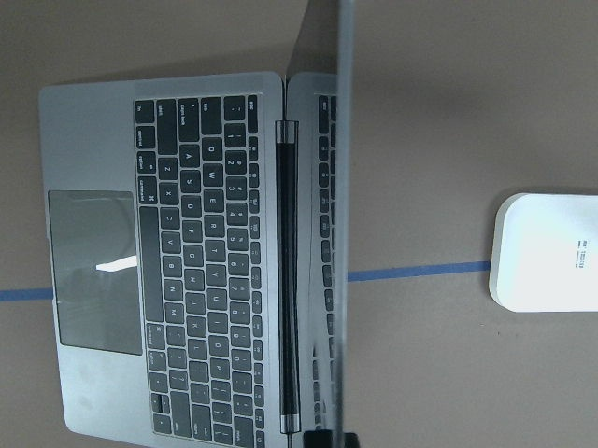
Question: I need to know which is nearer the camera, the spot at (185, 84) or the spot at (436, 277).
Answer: Pretty sure it's the spot at (185, 84).

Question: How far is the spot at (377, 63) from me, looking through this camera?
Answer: 38.1 cm from the camera.

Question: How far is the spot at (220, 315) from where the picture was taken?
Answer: Roughly 37.6 cm from the viewpoint.

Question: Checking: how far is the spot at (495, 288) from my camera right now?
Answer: That's 41.5 cm.

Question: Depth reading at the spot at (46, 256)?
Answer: The spot at (46, 256) sits about 36.7 cm away.

